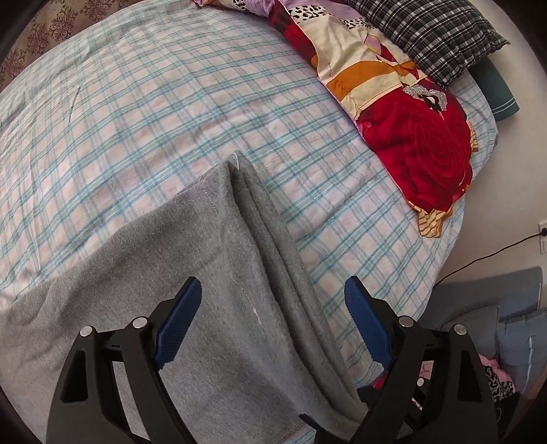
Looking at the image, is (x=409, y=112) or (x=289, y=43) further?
(x=289, y=43)

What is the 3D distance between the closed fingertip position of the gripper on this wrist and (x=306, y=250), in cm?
7.8

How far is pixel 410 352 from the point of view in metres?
0.05

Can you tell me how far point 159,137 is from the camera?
0.18m

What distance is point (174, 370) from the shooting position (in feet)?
0.42

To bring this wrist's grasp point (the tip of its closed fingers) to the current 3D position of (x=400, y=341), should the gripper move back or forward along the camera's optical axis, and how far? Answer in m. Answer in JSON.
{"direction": "back", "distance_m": 0.071}

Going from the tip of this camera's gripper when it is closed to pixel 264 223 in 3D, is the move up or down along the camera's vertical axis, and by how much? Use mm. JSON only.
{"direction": "up", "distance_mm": 35}

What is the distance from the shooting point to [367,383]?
6.75 inches

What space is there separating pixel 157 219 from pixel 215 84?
177 mm

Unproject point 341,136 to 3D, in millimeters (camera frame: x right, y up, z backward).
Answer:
(91, 114, -245)

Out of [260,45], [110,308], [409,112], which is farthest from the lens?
[260,45]

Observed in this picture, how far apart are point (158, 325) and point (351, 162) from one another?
0.25 m

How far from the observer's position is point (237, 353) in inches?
5.75

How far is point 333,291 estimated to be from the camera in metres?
0.19

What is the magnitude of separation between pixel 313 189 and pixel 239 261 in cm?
11.1

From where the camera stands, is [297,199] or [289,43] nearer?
[297,199]

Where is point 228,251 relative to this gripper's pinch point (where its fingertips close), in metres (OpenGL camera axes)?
(-0.032, 0.013, -0.029)

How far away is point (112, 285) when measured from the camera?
0.416 ft

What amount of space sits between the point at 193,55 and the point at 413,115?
1.032ft

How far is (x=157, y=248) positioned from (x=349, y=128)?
267mm

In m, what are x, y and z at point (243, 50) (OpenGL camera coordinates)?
(-0.041, 0.257, -0.230)

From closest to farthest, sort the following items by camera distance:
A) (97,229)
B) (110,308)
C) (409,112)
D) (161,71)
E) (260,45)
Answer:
1. (110,308)
2. (97,229)
3. (161,71)
4. (409,112)
5. (260,45)

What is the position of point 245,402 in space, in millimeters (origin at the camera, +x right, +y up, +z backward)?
(-21, -149, -128)

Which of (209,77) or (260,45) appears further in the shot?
(260,45)

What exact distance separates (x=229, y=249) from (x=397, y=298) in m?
0.19

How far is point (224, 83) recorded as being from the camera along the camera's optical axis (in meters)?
0.21

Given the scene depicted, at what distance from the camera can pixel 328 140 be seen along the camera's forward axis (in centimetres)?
23.6
